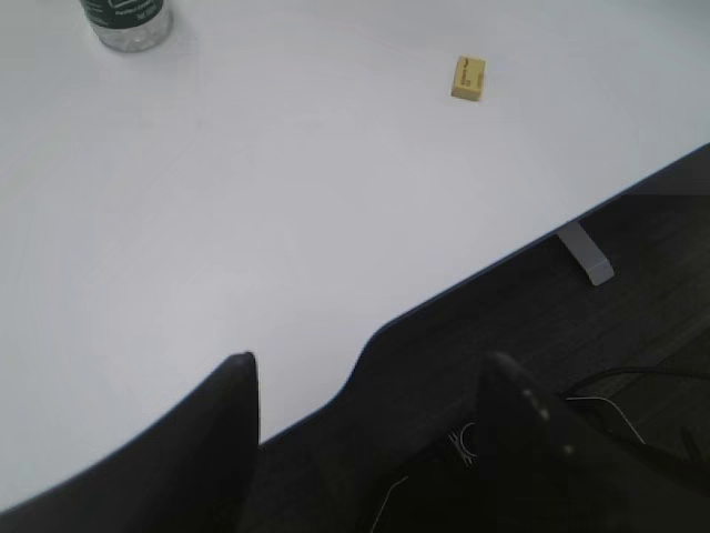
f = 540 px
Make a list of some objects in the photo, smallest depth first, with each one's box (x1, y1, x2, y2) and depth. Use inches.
clear jar with green label: [81, 0, 172, 52]; 15.4 in
small yellow block: [452, 57, 486, 101]; 16.4 in

